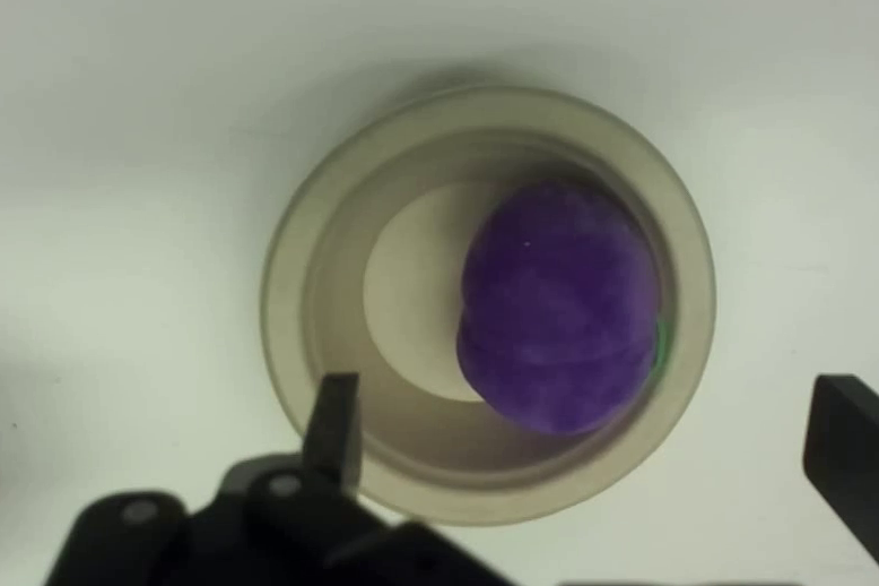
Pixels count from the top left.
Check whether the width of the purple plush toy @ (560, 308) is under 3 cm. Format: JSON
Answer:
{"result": false}
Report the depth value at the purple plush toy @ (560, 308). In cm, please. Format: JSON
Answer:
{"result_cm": 25.8}
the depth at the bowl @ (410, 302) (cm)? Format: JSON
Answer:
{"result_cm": 31.8}
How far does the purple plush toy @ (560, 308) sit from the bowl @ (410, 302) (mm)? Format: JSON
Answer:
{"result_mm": 76}
